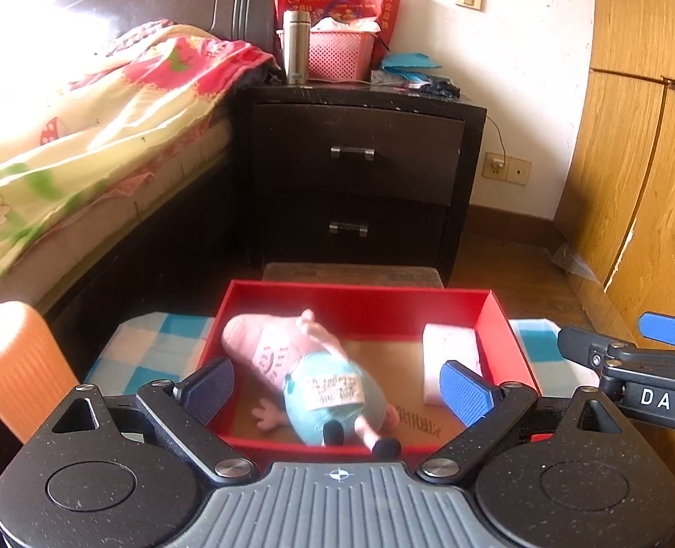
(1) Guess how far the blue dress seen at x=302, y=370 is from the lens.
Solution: approx. 25.9 cm
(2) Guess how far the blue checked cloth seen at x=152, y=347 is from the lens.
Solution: approx. 35.2 cm
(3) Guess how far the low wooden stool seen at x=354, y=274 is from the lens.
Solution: approx. 52.4 cm
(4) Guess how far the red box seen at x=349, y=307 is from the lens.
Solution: approx. 36.4 cm
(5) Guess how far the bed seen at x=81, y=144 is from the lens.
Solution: approx. 39.9 cm
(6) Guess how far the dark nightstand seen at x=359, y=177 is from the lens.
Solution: approx. 73.9 cm
